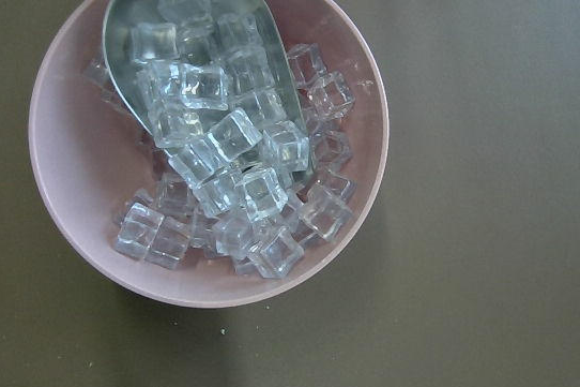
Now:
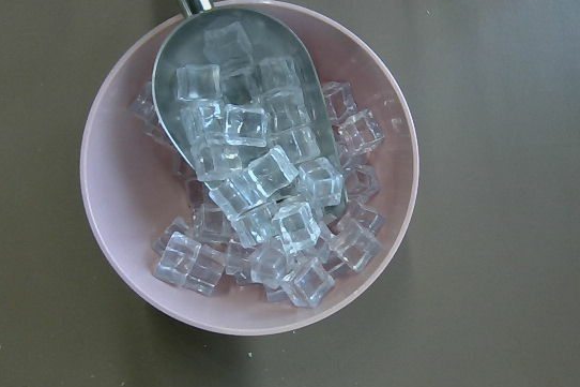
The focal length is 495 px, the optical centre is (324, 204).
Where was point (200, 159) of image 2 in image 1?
[158, 124]
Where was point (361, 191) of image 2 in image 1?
[332, 158]
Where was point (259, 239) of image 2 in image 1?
[223, 208]
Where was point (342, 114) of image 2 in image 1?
[312, 78]
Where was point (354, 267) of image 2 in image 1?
[325, 236]
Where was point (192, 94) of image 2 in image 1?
[147, 55]
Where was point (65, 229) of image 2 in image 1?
[26, 206]
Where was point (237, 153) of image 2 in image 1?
[197, 119]
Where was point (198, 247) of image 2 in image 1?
[160, 218]
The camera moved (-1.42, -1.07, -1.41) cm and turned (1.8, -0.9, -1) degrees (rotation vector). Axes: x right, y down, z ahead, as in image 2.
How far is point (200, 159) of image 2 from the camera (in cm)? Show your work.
Same point in image 1: (158, 124)
Lens distortion: small
Corrected for the turn = (158, 124) rotated by (-1.8, 0.9, 1) degrees = (169, 137)
Disparity in x = 169 - 200 = -31 px
Pixels from centre = 169 - 324 = -155 px
Depth = (focal length × move right - pixels from centre × move ahead) / disparity = (495 × (-1.42) - (-155) × (-1.41)) / (-31) = (-702.9 - 218.55) / (-31) = -921.45 / (-31) = 29.7 cm
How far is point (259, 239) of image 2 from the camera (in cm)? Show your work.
Same point in image 1: (223, 208)
Lens distortion: small
Corrected for the turn = (223, 208) rotated by (-1.8, 0.9, 1) degrees = (231, 222)
Disparity in x = 231 - 259 = -28 px
Pixels from centre = 231 - 324 = -93 px
Depth = (focal length × move right - pixels from centre × move ahead) / disparity = (495 × (-1.42) - (-93) × (-1.41)) / (-28) = (-702.9 - 131.13) / (-28) = -834.03 / (-28) = 29.8 cm
